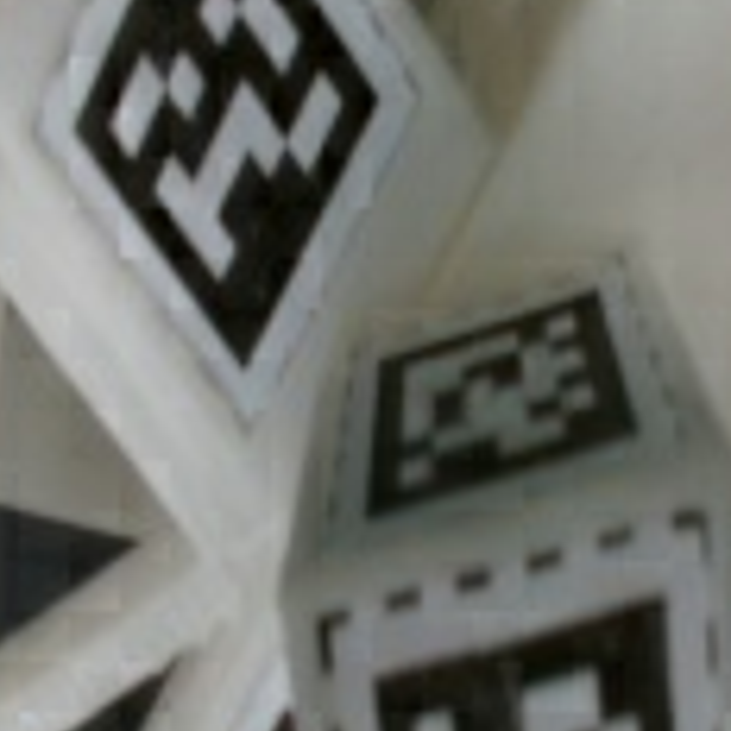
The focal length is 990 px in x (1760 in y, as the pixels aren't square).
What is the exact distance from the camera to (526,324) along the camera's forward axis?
8.7cm

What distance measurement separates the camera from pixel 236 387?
3.87 inches

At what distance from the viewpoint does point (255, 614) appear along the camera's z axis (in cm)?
10.5

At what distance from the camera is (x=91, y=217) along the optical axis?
96mm

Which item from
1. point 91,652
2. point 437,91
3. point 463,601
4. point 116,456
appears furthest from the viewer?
point 116,456

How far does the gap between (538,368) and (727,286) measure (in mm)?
23

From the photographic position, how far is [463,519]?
0.068m

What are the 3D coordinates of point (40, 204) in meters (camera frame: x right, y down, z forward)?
(-0.030, -0.008, 0.096)

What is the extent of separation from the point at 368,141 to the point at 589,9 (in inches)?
0.83

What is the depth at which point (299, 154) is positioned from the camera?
93mm

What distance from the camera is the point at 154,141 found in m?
0.094

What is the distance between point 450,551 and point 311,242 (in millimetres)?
33

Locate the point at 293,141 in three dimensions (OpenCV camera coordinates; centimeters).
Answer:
(-0.7, -1.2, 9.3)

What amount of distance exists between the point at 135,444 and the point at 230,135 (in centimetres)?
2.3

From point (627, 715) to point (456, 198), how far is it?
0.035 meters

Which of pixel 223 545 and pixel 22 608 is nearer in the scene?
pixel 223 545

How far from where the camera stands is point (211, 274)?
96 millimetres

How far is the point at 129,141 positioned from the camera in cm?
9.4

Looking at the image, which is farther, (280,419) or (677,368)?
(280,419)

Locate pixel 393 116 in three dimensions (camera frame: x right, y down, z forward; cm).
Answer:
(0.3, -1.3, 9.2)

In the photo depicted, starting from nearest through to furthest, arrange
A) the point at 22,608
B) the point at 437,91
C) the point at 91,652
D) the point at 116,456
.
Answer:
the point at 437,91
the point at 91,652
the point at 116,456
the point at 22,608
